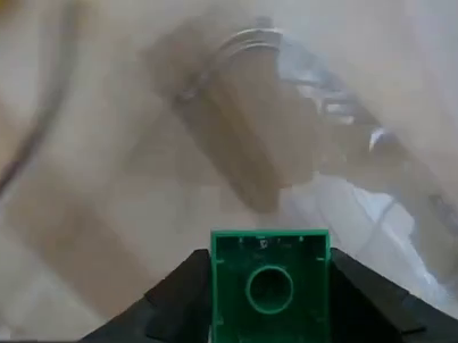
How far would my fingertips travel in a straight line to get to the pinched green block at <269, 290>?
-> 19 millimeters
